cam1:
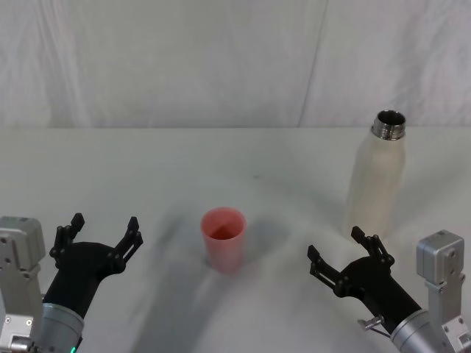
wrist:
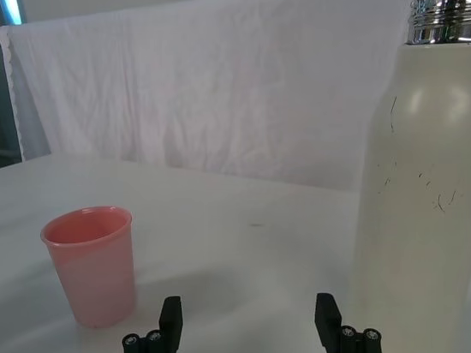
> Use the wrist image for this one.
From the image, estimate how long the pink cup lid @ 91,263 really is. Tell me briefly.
10.0 cm, roughly.
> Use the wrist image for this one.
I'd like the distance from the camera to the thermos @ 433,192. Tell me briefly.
Around 16.2 cm.
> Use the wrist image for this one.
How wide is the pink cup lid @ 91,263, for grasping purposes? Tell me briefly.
Around 5.7 cm, I'd say.
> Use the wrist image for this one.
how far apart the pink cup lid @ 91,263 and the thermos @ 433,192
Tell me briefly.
About 22.7 cm, straight-line.
